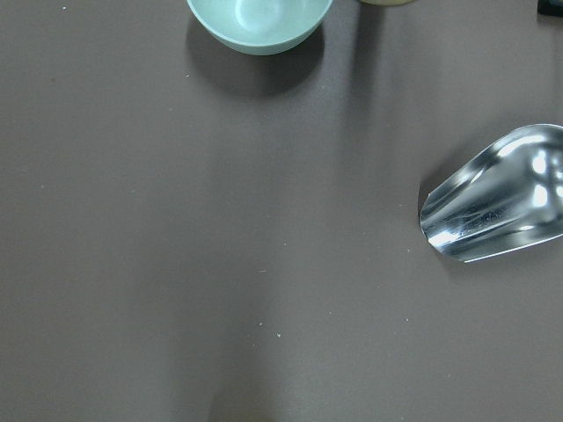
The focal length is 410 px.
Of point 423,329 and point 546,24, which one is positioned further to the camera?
point 546,24

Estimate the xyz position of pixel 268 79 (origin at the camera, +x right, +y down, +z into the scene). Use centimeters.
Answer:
(-1.3, -12.8, 39.8)

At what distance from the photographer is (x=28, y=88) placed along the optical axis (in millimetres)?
399

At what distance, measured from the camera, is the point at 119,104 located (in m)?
0.397

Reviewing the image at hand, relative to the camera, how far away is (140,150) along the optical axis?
1.286 ft

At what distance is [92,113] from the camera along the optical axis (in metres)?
0.396

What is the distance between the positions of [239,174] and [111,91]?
151 millimetres

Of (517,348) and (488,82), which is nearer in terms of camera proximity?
(517,348)

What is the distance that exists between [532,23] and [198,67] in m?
0.334

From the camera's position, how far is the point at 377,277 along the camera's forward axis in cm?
37.8

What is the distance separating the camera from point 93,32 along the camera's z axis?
40.4 centimetres

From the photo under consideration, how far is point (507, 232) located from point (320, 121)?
0.196 metres

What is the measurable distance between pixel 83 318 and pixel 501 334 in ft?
1.269

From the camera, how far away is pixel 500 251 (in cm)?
35.9

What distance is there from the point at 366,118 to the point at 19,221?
347 millimetres

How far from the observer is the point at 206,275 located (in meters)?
0.380

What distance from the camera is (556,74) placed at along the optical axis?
395mm

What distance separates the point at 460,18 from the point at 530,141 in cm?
14.4

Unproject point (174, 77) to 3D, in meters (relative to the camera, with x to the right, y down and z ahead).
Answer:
(-0.105, -0.130, 0.399)

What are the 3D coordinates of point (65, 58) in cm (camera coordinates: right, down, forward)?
(-21.5, -15.0, 40.2)
